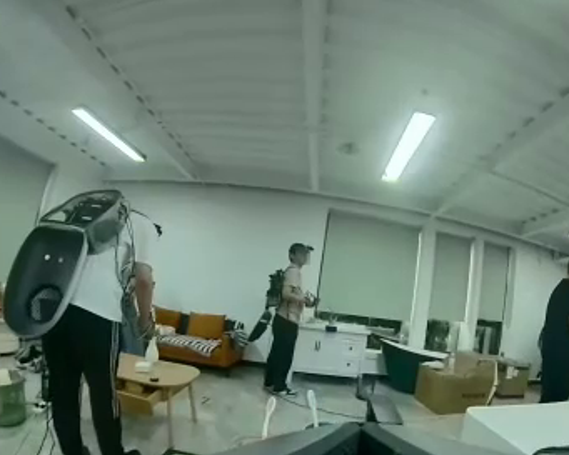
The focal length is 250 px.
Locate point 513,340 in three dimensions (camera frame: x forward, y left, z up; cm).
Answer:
(274.2, -372.8, -168.5)

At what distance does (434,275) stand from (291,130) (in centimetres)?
292.1

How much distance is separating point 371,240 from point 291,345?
83.38 inches

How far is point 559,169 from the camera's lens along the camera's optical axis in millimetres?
1789

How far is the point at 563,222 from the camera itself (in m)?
2.243

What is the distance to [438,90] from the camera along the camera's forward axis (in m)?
1.786

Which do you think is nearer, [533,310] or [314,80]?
[314,80]

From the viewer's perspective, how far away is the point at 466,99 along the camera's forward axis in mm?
1728

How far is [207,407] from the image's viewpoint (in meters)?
1.893

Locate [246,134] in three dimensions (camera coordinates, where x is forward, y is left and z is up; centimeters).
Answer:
(310.9, 46.5, 109.4)

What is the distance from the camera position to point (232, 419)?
1.723 m

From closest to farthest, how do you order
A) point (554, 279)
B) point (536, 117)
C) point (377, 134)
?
point (536, 117) → point (377, 134) → point (554, 279)

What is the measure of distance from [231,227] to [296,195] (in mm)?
1084

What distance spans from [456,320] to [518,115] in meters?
3.102

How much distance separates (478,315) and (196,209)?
4885 mm

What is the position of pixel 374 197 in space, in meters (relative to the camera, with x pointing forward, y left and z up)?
(3.627, -1.288, 0.483)

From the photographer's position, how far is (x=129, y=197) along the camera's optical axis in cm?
432.9

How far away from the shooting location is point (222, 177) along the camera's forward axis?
4.039 metres

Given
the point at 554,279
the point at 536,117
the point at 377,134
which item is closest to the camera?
the point at 536,117

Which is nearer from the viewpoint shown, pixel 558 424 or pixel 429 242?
pixel 558 424

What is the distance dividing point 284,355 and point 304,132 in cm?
242.6

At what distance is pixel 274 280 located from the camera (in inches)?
104.42

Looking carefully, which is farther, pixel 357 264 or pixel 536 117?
pixel 357 264
